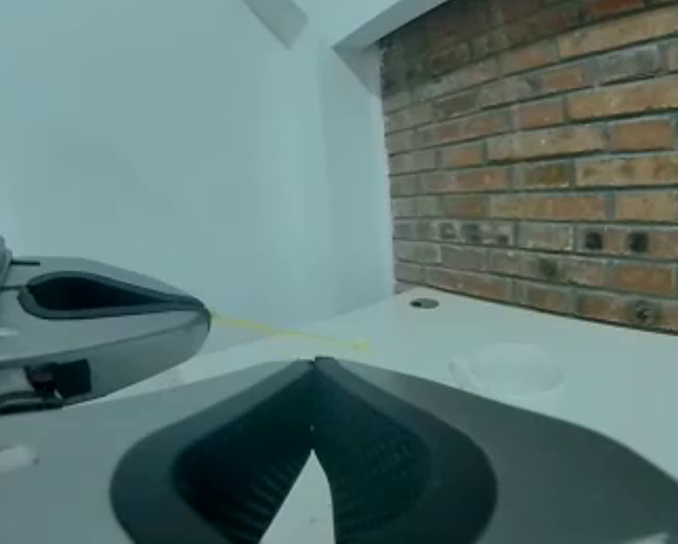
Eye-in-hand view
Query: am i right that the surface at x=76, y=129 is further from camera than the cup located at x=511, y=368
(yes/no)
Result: Yes
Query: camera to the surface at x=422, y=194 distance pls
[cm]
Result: Around 76.8cm
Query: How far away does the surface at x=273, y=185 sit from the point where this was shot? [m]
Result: Around 0.797m
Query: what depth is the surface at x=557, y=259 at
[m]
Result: Around 0.540m
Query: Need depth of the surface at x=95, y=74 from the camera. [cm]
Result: Around 51.5cm
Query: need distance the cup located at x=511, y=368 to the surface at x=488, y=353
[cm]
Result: Around 2.9cm
